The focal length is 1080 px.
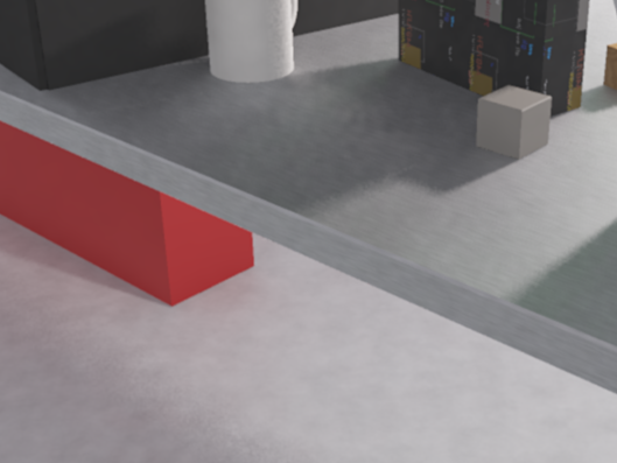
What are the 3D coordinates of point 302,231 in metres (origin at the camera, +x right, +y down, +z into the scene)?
(-0.004, 0.000, 0.733)

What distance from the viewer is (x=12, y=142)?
8.379 ft

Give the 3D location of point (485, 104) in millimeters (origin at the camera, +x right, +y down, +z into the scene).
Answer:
(133, -95, 806)

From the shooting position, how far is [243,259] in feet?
7.93

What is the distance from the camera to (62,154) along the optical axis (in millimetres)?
2408

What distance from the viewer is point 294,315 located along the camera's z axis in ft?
7.42

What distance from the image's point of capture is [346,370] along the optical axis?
207.8cm

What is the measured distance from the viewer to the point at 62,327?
7.406ft

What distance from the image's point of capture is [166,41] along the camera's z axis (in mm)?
1013

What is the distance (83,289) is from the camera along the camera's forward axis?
239.1 centimetres

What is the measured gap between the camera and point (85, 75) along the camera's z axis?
98.1cm

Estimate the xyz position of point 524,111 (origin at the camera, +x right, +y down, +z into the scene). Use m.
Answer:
(0.158, -0.088, 0.787)
